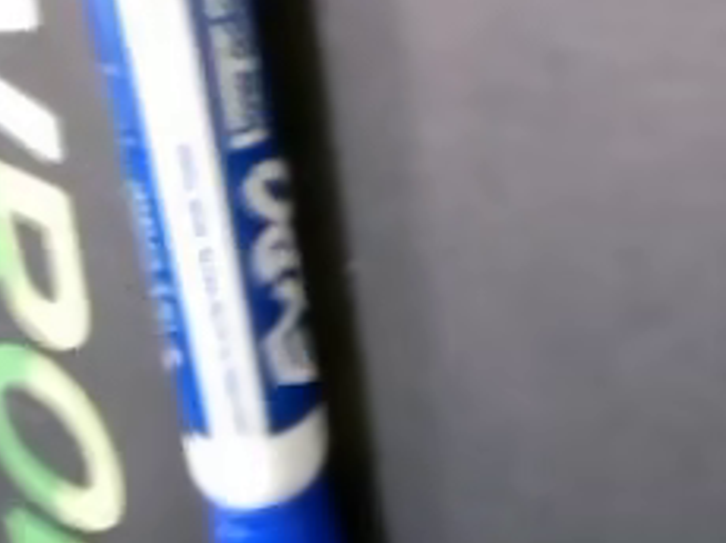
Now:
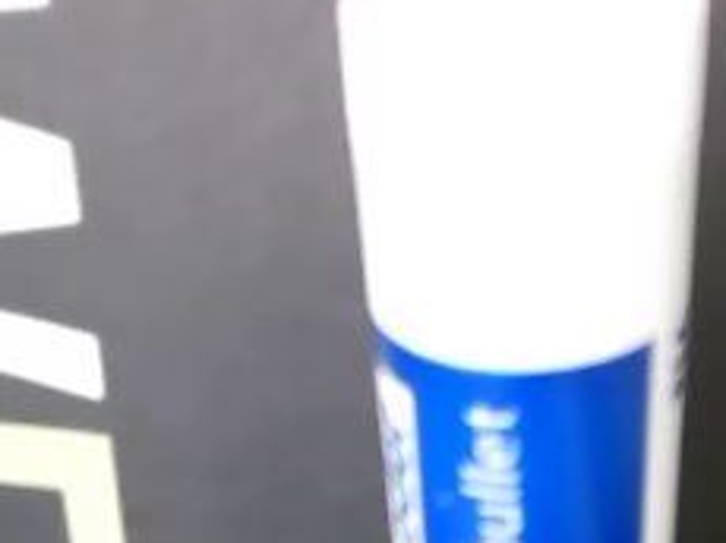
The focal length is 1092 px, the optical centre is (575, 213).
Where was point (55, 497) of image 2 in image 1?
[48, 233]
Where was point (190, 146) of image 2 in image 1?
out of view
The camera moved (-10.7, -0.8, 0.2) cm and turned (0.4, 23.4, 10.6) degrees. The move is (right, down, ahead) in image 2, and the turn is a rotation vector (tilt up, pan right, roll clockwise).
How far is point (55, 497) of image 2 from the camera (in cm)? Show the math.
Same point in image 1: (48, 233)
Lens distortion: small
Corrected for the turn = (48, 233) rotated by (-0.4, -23.4, -10.6) degrees = (-664, 434)
Parallax in x = -664 - 55 = -719 px
Pixels from centre = -664 - 575 = -1239 px
Depth = (focal length * move right - pixels from centre * move ahead) / parallax = (1092 * (-10.7) - (-1239) * 0.2) / (-719) = (-11684.4 - (-247.8)) / (-719) = -11436.6 / (-719) = 15.9 cm
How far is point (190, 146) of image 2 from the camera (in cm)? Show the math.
Same point in image 1: out of view, so can't triangulate
Depth by eye ≈ 13.7 cm
